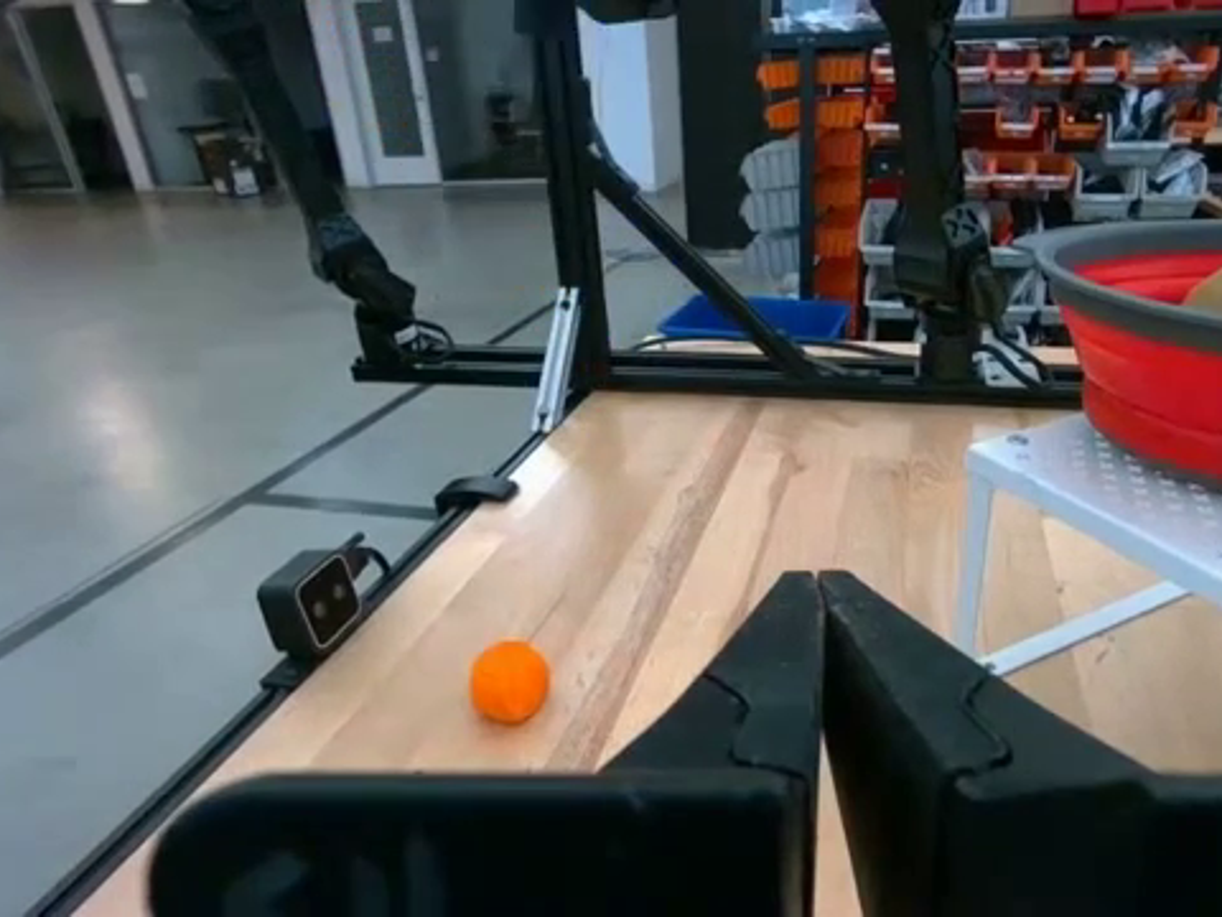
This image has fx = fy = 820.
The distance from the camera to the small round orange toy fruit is 16 in.
